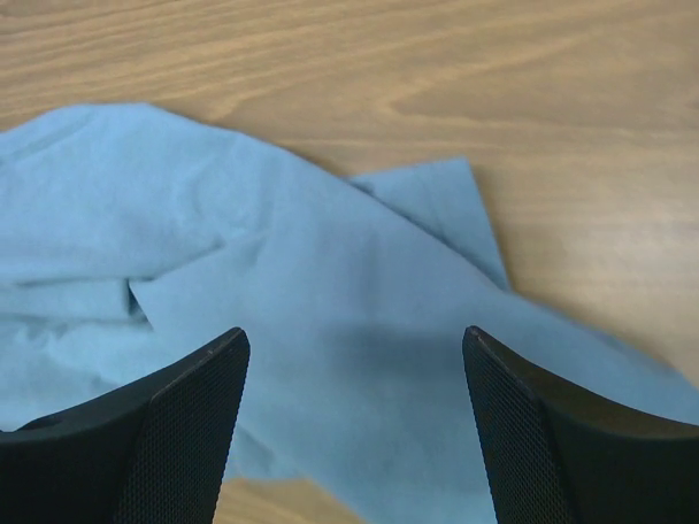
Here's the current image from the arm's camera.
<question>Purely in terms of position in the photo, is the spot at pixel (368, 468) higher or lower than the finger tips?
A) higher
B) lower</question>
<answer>B)</answer>
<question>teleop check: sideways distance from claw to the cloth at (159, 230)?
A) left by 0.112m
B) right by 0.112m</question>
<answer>A)</answer>
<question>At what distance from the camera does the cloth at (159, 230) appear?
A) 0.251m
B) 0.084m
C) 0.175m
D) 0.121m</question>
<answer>A)</answer>
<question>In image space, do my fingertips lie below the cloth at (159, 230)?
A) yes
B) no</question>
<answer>A)</answer>
